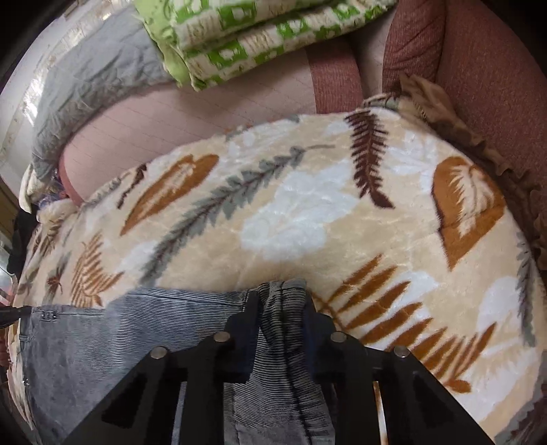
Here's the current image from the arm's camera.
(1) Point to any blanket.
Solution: (x=307, y=219)
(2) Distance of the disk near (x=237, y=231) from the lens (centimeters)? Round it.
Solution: no disk visible
